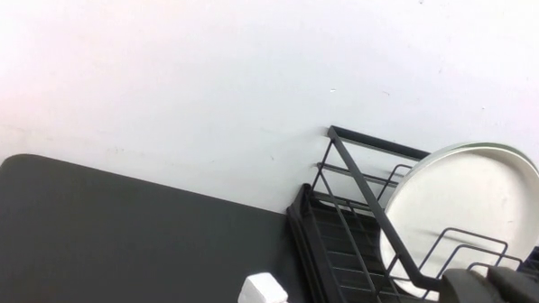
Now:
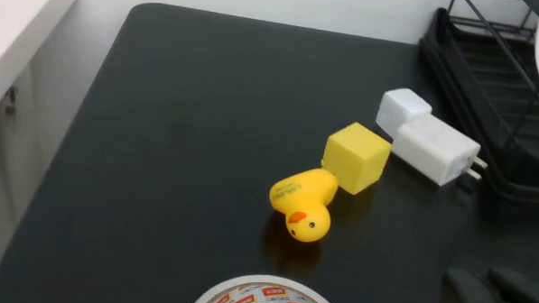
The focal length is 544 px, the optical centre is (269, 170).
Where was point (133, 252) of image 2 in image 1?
out of view
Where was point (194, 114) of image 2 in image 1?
[52, 291]
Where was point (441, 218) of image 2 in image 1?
out of view
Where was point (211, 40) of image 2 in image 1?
[85, 199]
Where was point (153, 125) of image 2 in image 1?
out of view
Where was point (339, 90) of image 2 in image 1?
[207, 263]
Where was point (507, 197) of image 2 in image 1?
out of view
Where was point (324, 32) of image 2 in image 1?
[200, 195]
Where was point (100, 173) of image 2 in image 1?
out of view
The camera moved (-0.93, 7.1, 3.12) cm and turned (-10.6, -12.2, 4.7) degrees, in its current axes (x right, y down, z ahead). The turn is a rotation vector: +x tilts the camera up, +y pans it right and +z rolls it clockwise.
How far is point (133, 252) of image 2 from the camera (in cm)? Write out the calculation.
In image 1: out of view, so can't triangulate
Depth by eye ≈ 34.1 cm
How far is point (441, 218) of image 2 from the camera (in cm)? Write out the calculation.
In image 1: out of view, so can't triangulate
Depth by eye ≈ 41.0 cm
